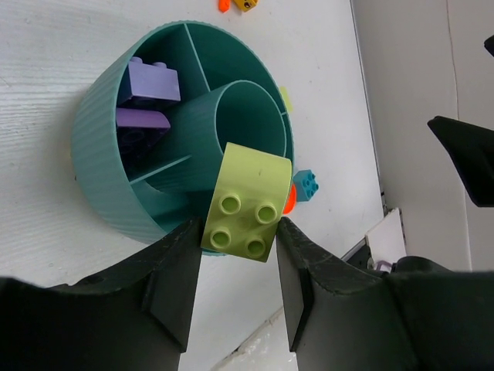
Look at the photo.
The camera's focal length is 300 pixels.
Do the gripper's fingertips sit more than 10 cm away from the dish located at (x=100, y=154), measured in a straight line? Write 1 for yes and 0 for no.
0
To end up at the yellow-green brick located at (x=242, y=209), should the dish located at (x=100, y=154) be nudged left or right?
right
